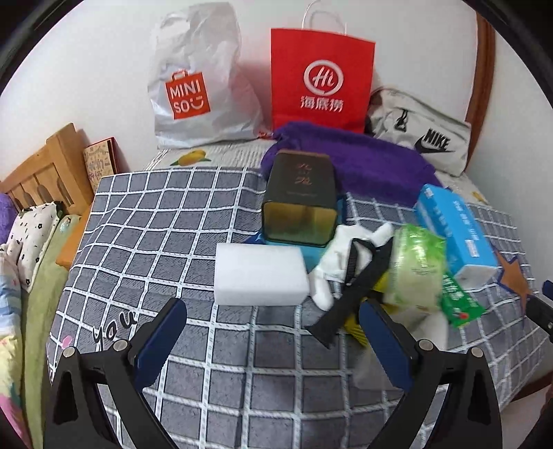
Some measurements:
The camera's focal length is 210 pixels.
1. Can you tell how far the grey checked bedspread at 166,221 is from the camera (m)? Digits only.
0.268
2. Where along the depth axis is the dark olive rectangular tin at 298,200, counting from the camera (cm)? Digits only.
20.6
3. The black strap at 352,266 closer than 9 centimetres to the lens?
Nope
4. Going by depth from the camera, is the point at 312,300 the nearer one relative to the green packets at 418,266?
Nope
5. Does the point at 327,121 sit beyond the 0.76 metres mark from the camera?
Nope
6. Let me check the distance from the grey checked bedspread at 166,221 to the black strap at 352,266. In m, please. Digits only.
0.241
